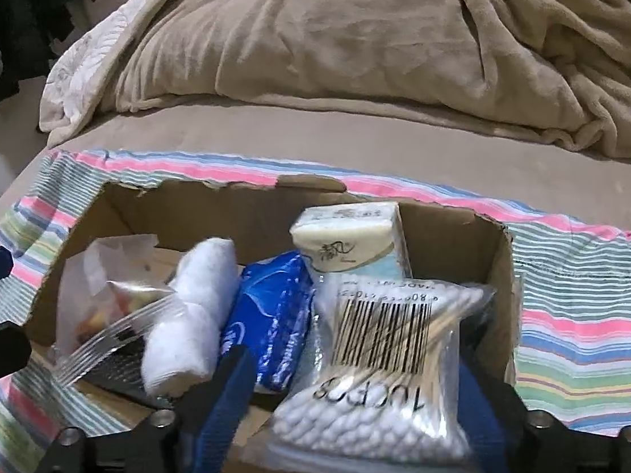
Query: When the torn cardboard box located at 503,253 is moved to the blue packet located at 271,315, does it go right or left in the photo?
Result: Left
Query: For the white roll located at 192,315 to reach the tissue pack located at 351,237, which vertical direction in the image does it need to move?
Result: Up
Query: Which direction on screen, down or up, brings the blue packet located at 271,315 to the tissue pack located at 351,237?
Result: Up
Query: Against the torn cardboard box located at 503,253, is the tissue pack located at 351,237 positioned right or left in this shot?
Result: Left
